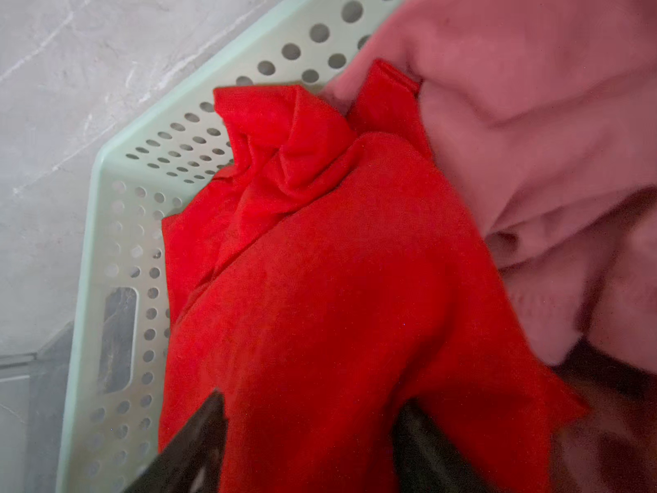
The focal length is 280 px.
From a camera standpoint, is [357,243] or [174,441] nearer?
[174,441]

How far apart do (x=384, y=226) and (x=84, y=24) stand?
0.609 ft

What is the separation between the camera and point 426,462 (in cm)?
6.6

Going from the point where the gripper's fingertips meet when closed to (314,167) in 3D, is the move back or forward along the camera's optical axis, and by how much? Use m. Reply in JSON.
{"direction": "forward", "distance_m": 0.036}

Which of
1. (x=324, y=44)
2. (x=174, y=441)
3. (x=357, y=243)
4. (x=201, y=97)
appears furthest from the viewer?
(x=201, y=97)

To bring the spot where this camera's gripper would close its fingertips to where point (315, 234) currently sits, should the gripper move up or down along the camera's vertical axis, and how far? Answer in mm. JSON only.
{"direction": "up", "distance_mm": 55}

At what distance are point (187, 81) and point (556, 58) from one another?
5.96 inches

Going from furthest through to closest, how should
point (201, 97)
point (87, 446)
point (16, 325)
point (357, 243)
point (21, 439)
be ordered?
1. point (21, 439)
2. point (16, 325)
3. point (87, 446)
4. point (201, 97)
5. point (357, 243)

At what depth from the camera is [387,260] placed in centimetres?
9.2

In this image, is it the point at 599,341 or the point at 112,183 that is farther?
the point at 112,183

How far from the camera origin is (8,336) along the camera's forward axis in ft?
1.351

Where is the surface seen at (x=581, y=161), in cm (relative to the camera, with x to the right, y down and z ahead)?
(6.8, -2.1, 7.9)

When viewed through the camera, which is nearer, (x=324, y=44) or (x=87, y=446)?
(x=324, y=44)

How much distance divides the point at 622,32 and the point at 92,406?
28.9 centimetres

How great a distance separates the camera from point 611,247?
8.0 centimetres

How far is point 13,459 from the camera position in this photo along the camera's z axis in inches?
18.22

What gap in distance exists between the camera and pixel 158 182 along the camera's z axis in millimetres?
220

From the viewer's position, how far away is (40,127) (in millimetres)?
171

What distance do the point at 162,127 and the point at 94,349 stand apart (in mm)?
145

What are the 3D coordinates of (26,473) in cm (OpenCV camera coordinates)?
(-49.5, 34.9, 41.6)

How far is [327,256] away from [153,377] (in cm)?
19.0

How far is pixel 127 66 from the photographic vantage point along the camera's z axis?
0.160 metres

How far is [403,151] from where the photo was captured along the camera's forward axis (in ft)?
0.341

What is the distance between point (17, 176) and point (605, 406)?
347mm

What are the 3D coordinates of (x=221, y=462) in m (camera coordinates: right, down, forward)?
(-0.034, 0.064, 0.085)

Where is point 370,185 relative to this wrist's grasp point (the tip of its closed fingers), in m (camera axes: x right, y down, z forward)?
(0.023, -0.072, 0.010)

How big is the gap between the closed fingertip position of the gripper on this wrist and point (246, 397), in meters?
0.024
